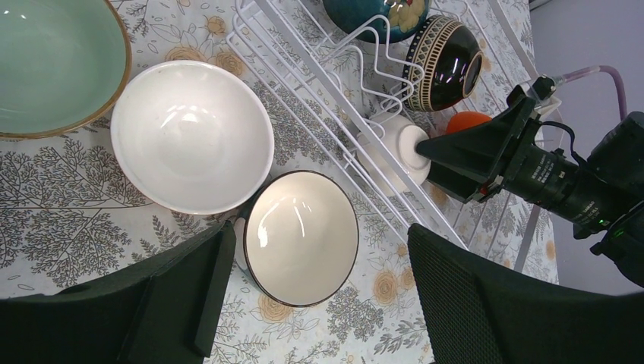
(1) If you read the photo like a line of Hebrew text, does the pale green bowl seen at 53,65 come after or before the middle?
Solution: after
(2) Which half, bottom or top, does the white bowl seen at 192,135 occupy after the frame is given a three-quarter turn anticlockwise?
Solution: top
